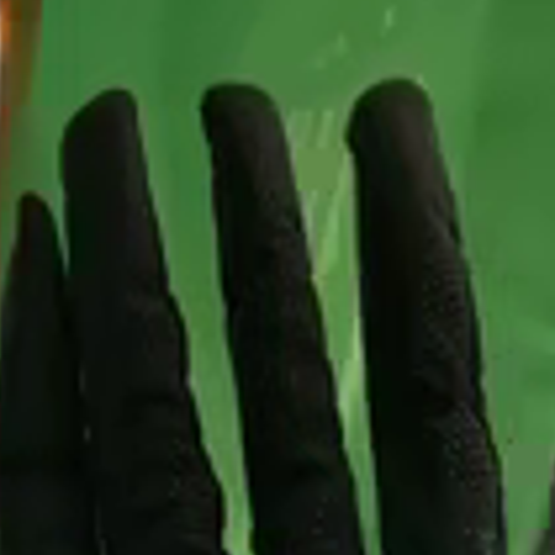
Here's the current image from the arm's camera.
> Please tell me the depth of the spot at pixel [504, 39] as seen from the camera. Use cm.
About 117.6 cm.
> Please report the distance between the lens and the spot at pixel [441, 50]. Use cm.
About 116.4 cm.
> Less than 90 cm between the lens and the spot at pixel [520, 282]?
No.
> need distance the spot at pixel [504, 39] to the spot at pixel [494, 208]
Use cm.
About 18.3 cm.
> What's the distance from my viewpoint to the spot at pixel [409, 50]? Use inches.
About 45.7 in.
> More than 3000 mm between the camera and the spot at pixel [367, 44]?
No.
